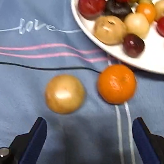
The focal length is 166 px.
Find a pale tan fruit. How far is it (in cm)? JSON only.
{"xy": [65, 93], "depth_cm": 17.6}
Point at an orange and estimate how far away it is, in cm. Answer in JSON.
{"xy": [117, 83], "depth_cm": 17.7}
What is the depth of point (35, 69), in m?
0.21
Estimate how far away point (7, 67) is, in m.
0.21
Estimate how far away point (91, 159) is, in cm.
16.7
